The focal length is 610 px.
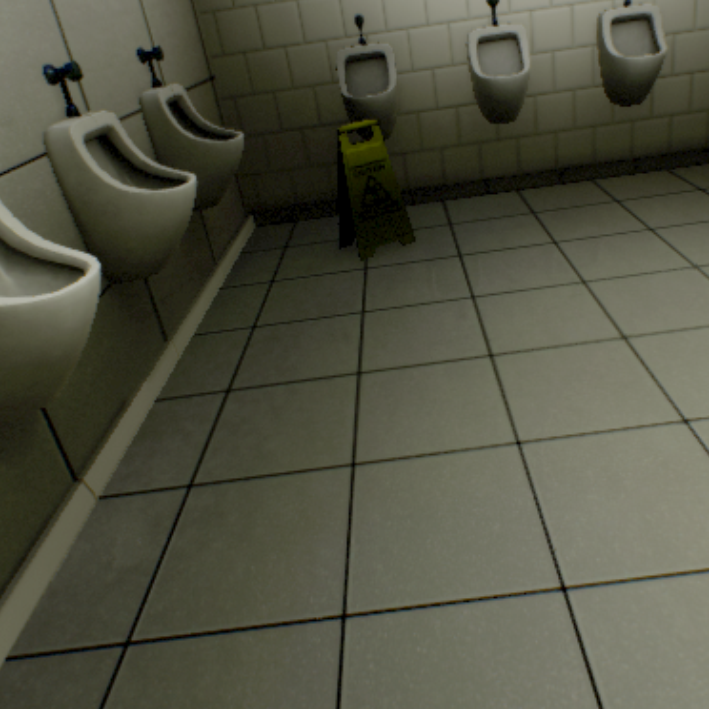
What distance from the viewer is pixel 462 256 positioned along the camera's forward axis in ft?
10.2

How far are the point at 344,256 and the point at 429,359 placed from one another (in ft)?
4.12

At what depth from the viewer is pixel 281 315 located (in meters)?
2.88

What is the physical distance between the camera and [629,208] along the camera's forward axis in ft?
10.8

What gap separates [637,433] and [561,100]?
2632 mm

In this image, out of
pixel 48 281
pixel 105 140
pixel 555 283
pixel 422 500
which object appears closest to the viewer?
pixel 48 281

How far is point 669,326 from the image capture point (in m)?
2.22

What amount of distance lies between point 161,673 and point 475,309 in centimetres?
171

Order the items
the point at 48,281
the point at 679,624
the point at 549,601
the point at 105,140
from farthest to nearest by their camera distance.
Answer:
the point at 105,140, the point at 48,281, the point at 549,601, the point at 679,624

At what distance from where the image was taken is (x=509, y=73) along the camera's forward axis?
347 cm

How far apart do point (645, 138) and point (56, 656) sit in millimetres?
3937

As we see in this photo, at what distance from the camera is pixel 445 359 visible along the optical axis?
2.31 meters

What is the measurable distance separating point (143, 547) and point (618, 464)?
4.33 ft

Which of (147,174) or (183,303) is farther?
(183,303)

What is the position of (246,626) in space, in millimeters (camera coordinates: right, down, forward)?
(-236, 604, 1522)

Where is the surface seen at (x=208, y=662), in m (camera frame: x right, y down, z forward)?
(-0.31, 0.65, 1.47)

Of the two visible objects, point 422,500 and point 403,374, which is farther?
point 403,374

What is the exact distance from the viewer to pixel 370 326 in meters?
2.63

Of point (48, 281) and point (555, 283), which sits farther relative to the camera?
point (555, 283)

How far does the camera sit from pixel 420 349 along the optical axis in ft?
7.88

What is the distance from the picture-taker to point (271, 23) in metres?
3.46

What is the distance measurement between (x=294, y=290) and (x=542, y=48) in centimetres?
214

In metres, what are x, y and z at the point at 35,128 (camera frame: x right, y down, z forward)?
(-0.95, -0.69, 1.84)
